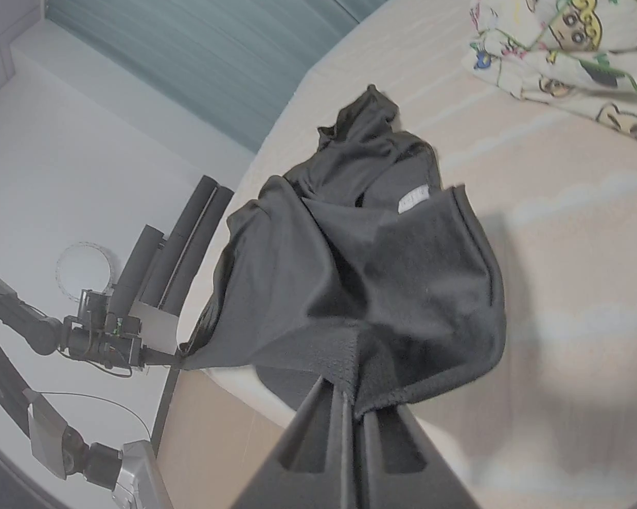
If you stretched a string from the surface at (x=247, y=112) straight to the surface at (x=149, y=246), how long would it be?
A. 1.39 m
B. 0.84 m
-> A
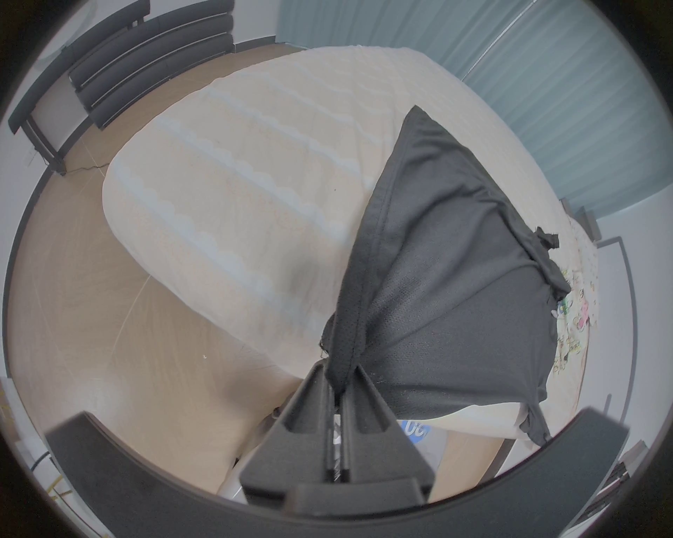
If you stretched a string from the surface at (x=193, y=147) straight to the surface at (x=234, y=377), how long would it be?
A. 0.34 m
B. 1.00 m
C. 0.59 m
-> C
